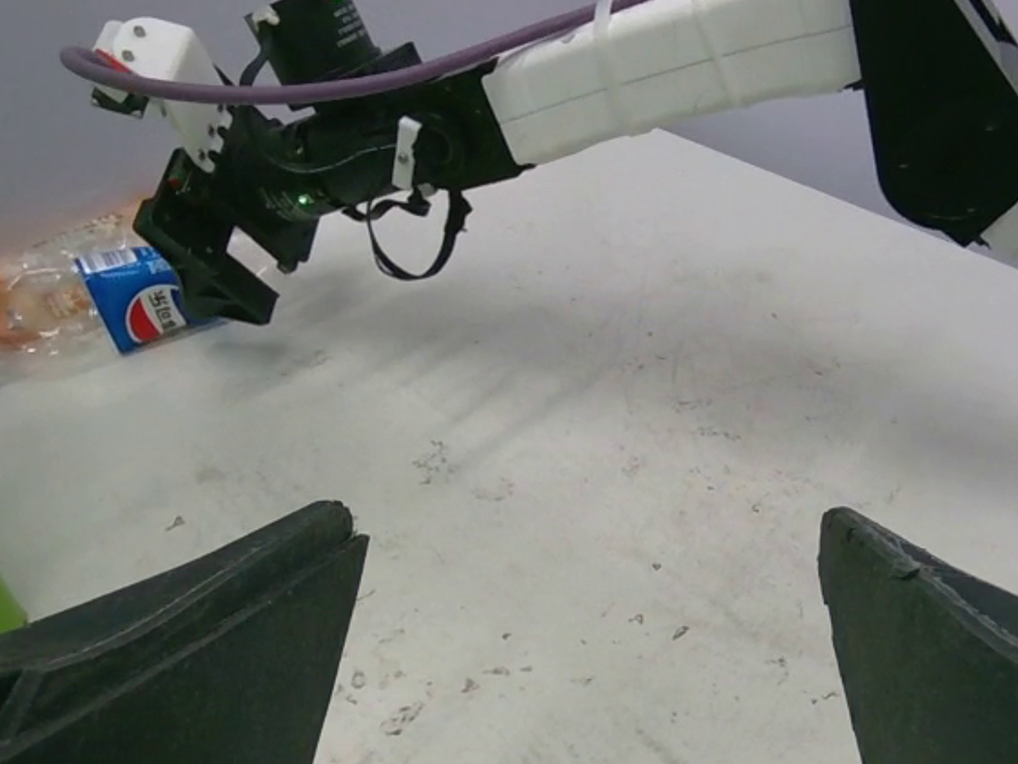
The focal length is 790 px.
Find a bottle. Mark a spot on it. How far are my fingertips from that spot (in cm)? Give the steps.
Where the fingertips would meet: pixel (583, 520), depth ≈ 14.9 cm
Bottle: pixel (62, 303), depth ≈ 56.3 cm
Forward = object depth - fingertip depth = 56.3 - 14.9 = 41.4 cm
Right of the fingertips ≈ -39.2 cm
Down from the fingertips ≈ -10.9 cm
Distance = sqrt(forward^2 + right^2 + down^2) = sqrt(41.4^2 + (-39.2)^2 + (-10.9)^2) = 58.0 cm
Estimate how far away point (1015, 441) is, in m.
0.540
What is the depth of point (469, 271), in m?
0.662
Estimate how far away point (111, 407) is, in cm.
52.4
